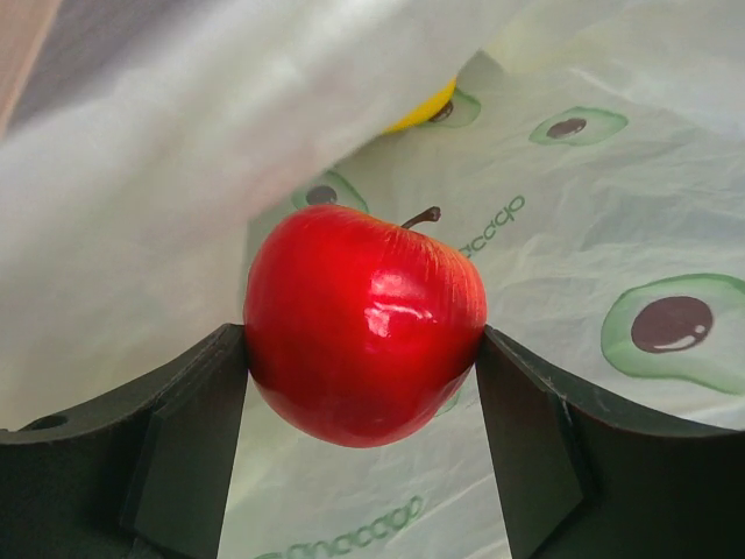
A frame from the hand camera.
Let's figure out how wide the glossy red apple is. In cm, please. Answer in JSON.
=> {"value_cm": 6.8}
